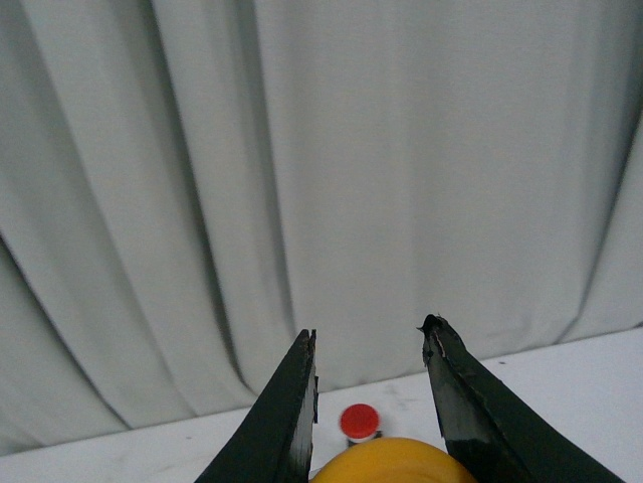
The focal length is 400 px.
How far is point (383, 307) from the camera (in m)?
0.426
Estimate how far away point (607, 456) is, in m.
0.364
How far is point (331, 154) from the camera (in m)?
0.334
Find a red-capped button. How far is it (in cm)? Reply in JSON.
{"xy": [360, 418], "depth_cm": 43.0}
